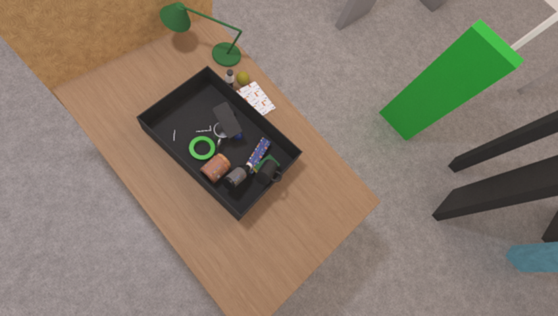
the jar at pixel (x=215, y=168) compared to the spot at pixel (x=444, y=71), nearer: the jar at pixel (x=215, y=168)
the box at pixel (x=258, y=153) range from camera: 1.38 meters
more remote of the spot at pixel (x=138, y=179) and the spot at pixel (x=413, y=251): the spot at pixel (x=413, y=251)
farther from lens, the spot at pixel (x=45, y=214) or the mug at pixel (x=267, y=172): the spot at pixel (x=45, y=214)
